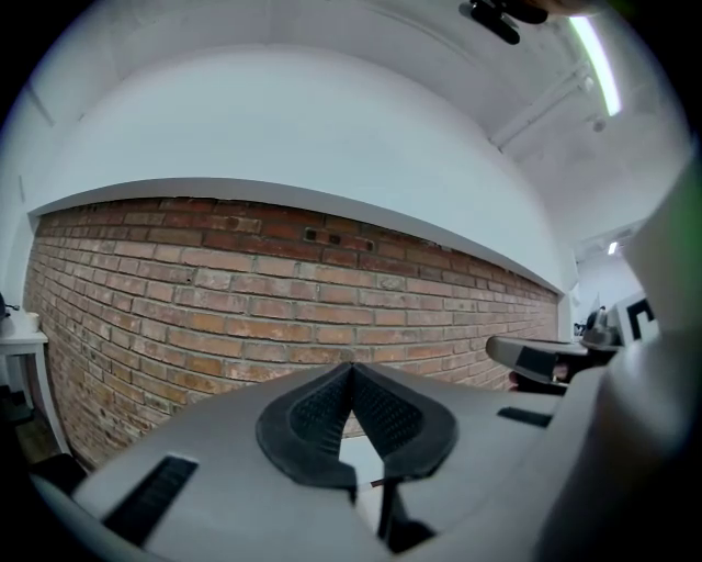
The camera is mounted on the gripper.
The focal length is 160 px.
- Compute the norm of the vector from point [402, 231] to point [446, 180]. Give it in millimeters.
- about 318 mm
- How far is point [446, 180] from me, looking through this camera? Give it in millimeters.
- about 552 mm
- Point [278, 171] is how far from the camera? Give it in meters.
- about 0.35 m
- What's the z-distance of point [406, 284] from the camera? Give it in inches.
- about 22 in
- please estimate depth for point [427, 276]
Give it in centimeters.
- about 61 cm
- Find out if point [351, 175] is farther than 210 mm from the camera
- yep
